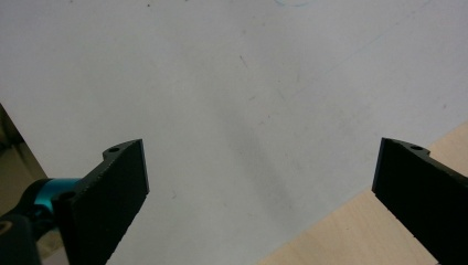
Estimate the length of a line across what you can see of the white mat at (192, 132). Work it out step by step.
Actual size ≈ 44.3 cm
Edge pixels: (21, 132), (444, 132)
Apparent size = 444 - 21 = 423 px
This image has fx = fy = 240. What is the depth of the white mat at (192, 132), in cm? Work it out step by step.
Distance = focal length × actual size / apparent size = 240 × 44.3 / 423 = 25.1 cm
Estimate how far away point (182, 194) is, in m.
0.25
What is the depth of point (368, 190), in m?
0.26
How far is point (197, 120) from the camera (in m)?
0.25
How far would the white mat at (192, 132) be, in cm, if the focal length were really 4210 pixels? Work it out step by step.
Distance = focal length × actual size / apparent size = 4210 × 44.3 / 423 = 440.9 cm
